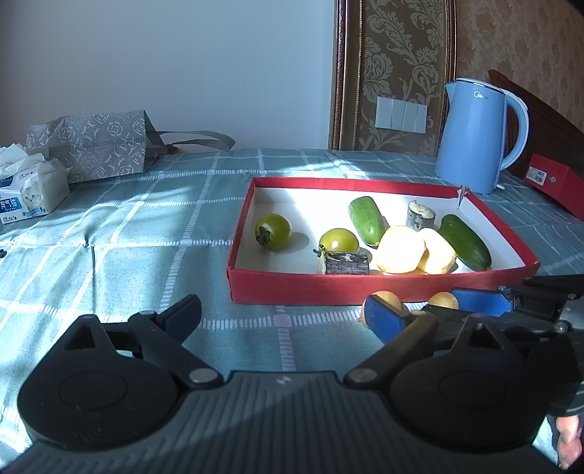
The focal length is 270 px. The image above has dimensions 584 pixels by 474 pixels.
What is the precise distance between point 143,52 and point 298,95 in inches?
17.71

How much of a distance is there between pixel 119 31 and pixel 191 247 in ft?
2.377

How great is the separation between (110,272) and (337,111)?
0.620 meters

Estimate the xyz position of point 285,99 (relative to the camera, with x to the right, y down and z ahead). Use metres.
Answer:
(0.005, -0.350, 0.659)

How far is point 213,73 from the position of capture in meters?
0.606

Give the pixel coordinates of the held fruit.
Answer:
(444, 301)

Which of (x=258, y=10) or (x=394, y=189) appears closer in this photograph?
(x=394, y=189)

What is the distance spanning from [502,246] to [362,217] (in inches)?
7.60

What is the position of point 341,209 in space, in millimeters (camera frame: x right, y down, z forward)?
(70, -27, 324)

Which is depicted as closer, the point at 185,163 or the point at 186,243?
the point at 186,243

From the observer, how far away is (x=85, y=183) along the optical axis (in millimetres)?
412

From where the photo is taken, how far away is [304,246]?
0.868 ft

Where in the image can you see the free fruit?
(389, 298)

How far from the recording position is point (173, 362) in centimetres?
6.4

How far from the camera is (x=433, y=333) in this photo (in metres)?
0.080

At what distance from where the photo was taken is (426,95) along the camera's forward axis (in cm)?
64.7

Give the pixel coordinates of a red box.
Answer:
(551, 181)

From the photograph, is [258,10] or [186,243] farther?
[258,10]

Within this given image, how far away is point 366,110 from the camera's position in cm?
65.3

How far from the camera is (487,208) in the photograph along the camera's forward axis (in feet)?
0.953
